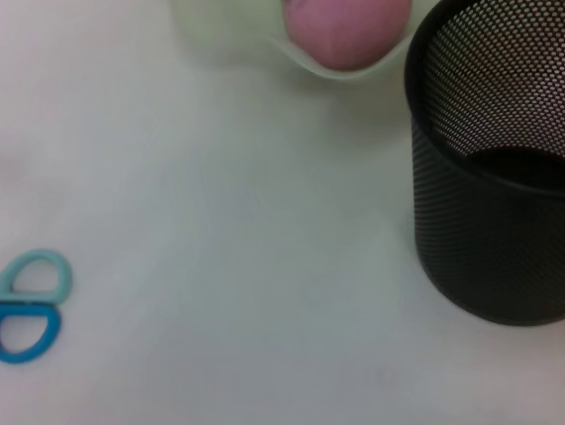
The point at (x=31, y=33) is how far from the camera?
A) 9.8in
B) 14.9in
B)

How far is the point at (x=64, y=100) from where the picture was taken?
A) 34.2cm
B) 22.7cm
A)

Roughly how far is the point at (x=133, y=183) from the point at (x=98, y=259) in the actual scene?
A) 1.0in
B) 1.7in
B)

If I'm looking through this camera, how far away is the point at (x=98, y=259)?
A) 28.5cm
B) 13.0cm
A)

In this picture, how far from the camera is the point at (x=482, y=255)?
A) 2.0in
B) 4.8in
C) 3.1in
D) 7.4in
D)

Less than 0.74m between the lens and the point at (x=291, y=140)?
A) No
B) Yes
B)

